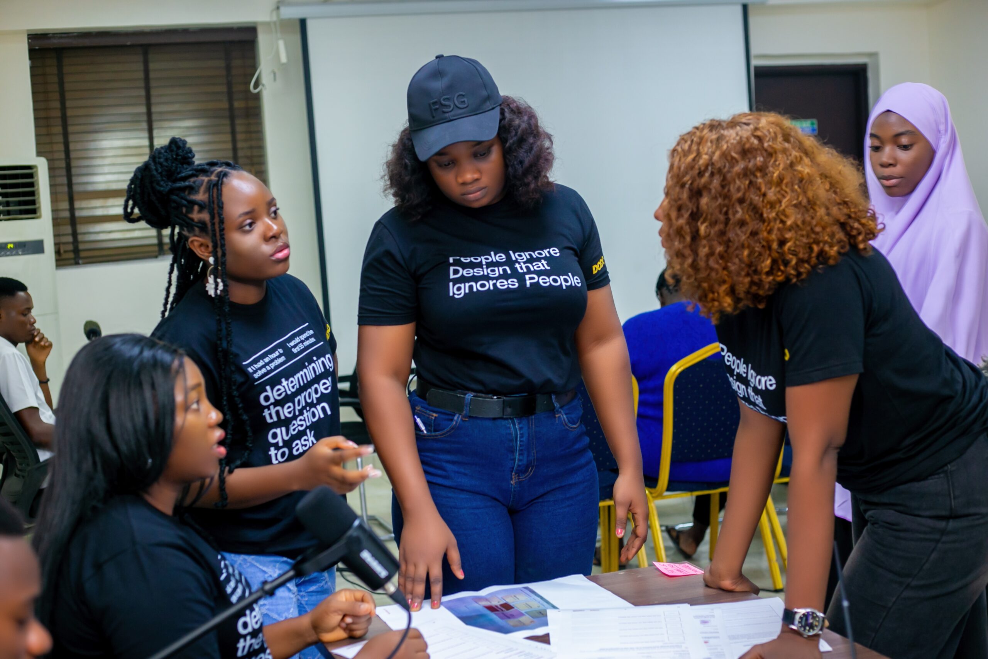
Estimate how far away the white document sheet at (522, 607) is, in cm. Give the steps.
Edge pixels: (394, 628), (618, 596)
Real size: about 34.6 cm
Size in the image = sqrt((618 - 394)^2 + (628 - 596)^2) = 226 px
Focal length: about 880 px
Distance from the camera = focal length * real size / size in the image = 880 * 34.6 / 226 = 134.7 cm
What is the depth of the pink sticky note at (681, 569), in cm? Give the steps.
Edge pixels: (656, 569), (702, 569)
Real size: about 7.8 cm
Size in the image = 702 - 656 = 46 px
Distance from the camera = focal length * real size / size in the image = 880 * 7.8 / 46 = 149.2 cm
